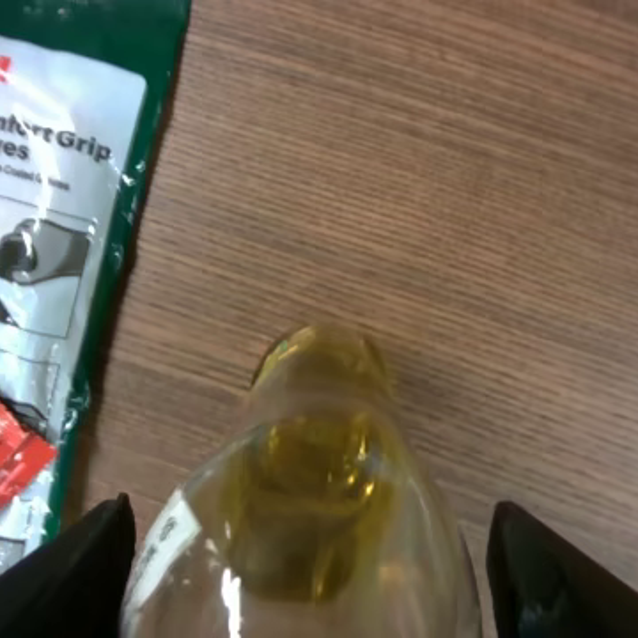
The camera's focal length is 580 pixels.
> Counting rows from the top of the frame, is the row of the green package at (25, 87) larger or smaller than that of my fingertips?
Smaller.
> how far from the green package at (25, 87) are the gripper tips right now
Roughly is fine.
Approx. 16 centimetres.
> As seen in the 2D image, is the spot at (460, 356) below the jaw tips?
No.
